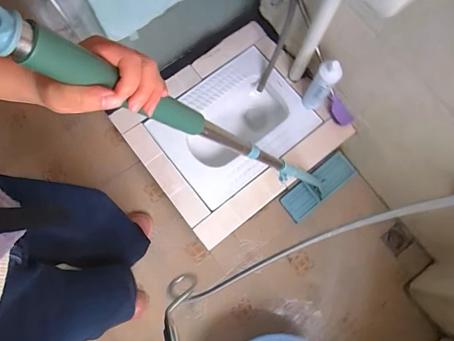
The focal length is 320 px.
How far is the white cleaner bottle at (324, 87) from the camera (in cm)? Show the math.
Edge pixels: (336, 60), (310, 109)
Physical size ≈ 19.6 cm
Size in the image = √((336 - 310)² + (109 - 60)²) = 55 px
Distance = focal length × physical size / size in the image = 320 × 19.6 / 55 = 114.0 cm
